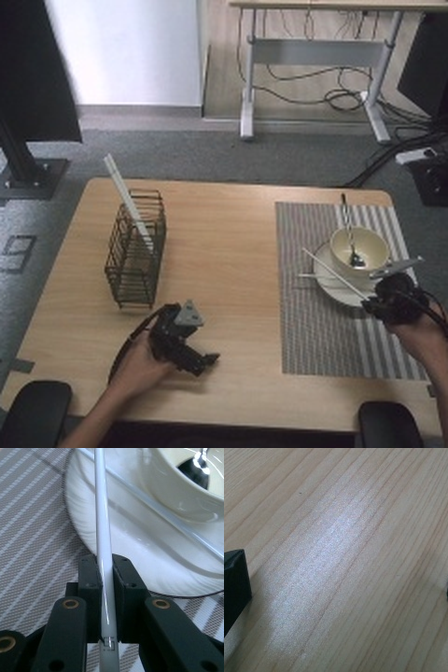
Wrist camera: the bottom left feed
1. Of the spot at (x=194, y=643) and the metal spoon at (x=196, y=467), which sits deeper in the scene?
The metal spoon at (x=196, y=467).
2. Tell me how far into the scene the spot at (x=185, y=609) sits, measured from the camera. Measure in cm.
Around 18.7 cm.
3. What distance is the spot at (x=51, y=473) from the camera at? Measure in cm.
Around 19.3 cm.
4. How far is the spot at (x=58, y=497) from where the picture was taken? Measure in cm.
Around 18.8 cm.
